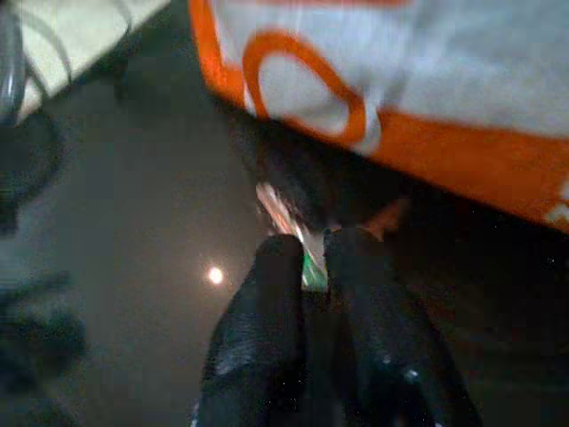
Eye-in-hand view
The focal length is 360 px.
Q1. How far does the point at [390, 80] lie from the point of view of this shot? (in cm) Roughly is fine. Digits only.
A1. 10

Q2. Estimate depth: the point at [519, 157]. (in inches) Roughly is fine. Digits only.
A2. 4

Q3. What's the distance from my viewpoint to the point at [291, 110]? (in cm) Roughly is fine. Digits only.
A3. 14

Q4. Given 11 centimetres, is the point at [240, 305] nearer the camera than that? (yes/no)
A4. Yes.

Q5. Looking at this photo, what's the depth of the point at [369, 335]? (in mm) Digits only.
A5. 61

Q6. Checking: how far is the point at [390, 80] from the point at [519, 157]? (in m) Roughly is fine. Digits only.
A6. 0.04

